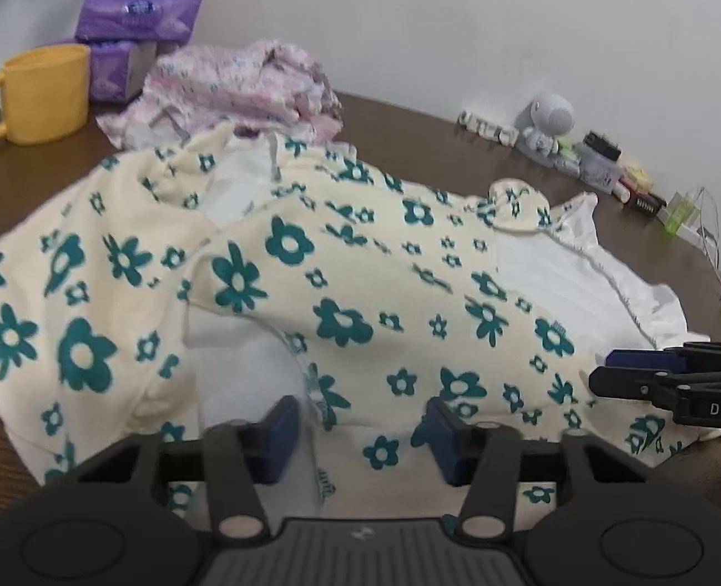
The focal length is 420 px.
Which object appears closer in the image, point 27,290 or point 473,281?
point 27,290

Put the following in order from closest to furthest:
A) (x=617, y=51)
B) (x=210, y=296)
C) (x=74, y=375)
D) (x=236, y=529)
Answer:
(x=236, y=529) < (x=74, y=375) < (x=210, y=296) < (x=617, y=51)

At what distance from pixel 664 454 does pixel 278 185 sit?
33.7cm

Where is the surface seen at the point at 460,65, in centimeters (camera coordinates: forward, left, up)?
(61.8, -16.8, 38.8)

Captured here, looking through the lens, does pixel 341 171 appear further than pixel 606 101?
No

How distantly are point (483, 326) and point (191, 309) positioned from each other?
0.538 ft

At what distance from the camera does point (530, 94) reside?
26.05 inches

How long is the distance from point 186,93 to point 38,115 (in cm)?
14.5

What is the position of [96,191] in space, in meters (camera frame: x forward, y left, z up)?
(0.189, 0.143, 0.056)

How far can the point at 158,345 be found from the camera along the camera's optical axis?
0.155 m

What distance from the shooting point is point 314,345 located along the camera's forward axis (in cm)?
19.4

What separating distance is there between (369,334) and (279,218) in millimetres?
80

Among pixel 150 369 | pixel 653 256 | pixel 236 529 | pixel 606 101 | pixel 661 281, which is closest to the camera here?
pixel 236 529

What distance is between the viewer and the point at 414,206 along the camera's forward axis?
32.3cm

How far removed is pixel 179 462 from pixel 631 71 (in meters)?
0.949

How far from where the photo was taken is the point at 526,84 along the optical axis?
649mm

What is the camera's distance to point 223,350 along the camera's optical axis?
184 millimetres

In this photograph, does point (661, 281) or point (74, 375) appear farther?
point (661, 281)

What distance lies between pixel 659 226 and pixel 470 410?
33.04 inches

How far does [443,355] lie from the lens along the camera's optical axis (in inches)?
8.76

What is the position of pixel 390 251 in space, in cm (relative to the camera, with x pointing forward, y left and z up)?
(27.8, -2.0, 2.8)

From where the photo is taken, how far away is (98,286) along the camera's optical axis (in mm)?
160

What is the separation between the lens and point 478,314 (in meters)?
0.245
